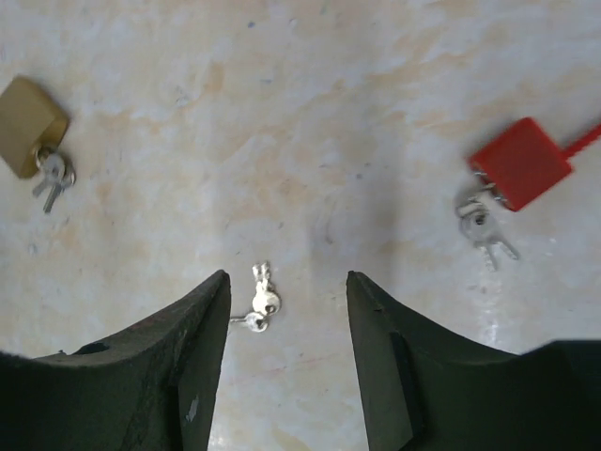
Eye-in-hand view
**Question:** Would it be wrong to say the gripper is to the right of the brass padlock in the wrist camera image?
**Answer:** no

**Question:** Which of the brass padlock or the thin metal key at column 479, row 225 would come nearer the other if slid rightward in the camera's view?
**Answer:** the brass padlock

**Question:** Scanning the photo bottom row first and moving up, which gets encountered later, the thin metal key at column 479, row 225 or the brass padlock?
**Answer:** the brass padlock

